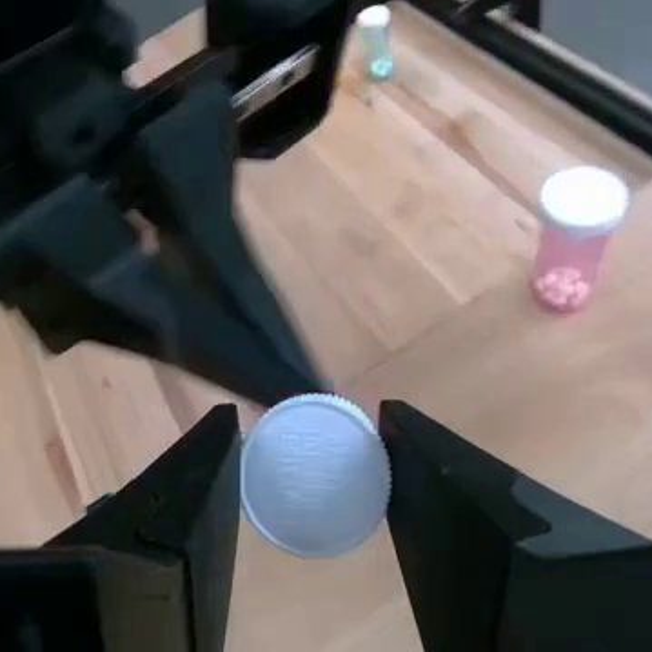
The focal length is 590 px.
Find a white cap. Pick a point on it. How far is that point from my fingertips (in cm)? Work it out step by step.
Where the fingertips would meet: at (315, 425), depth: about 10.9 cm
White cap: at (316, 478), depth: about 9.4 cm
Forward = object depth - fingertip depth = 9.4 - 10.9 = -1.5 cm
Right of the fingertips: about -0.1 cm
Down from the fingertips: about 0.6 cm
Total distance = sqrt(forward^2 + right^2 + down^2) = sqrt((-1.5)^2 + (-0.1)^2 + 0.6^2) = 1.6 cm
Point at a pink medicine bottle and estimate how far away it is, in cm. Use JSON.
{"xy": [583, 189], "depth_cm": 19.8}
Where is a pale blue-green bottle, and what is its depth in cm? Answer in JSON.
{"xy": [378, 60], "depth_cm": 55.8}
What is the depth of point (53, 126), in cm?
13.4
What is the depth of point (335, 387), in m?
0.42
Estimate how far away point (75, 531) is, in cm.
6.2
